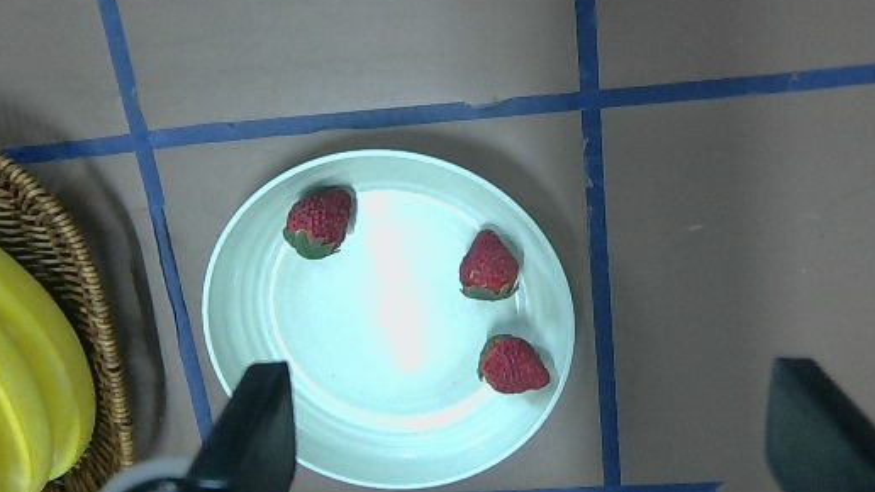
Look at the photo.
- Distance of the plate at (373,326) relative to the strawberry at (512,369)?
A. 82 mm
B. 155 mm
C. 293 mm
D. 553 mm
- A. 82 mm
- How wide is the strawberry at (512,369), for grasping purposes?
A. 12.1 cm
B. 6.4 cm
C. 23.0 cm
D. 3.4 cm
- D. 3.4 cm
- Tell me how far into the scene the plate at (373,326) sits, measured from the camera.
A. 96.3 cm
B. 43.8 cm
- B. 43.8 cm
